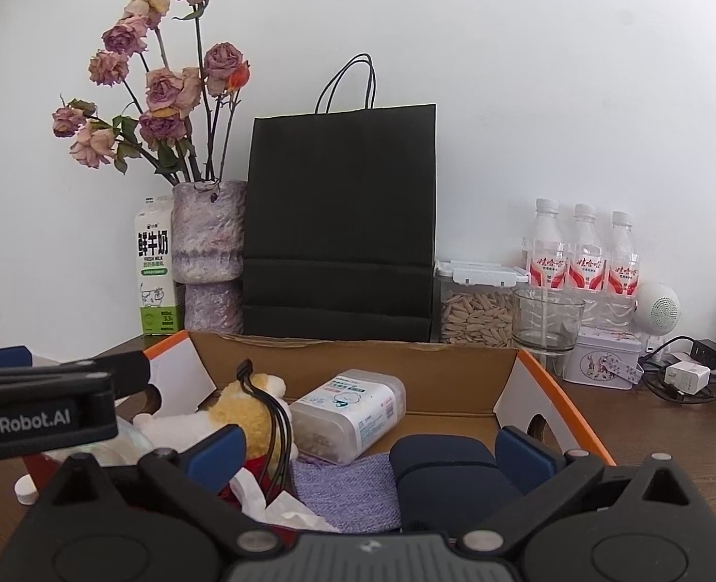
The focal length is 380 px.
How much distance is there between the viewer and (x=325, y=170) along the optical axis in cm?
47.4

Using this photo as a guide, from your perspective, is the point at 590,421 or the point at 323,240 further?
the point at 323,240

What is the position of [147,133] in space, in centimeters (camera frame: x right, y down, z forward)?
(-28.3, -22.1, 43.4)

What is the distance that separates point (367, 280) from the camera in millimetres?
476

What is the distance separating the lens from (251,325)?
51.9 centimetres

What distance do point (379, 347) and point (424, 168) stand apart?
0.23 metres

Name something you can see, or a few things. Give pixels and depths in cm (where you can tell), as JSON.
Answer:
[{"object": "box", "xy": [557, 395], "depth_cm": 22.9}, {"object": "navy pouch", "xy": [443, 471], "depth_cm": 19.3}, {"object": "seed jar", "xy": [474, 305], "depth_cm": 45.5}, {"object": "wipes tub", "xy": [351, 413], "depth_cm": 26.1}, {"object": "purple cloth", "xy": [345, 490], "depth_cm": 22.0}, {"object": "glass", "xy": [546, 320]}]

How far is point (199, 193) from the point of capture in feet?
1.64

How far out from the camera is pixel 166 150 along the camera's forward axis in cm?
50.9

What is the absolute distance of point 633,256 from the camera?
451 millimetres

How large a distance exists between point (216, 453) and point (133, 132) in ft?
1.99

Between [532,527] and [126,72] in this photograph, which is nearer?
[532,527]

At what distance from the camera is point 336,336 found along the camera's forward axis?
49.4cm

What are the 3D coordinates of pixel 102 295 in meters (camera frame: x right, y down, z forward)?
(-0.582, -0.007, 0.736)

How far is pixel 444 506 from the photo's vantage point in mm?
162

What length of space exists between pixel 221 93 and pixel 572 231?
51.2 cm

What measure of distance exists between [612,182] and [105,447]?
0.67 meters

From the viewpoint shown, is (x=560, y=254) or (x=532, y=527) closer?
(x=532, y=527)
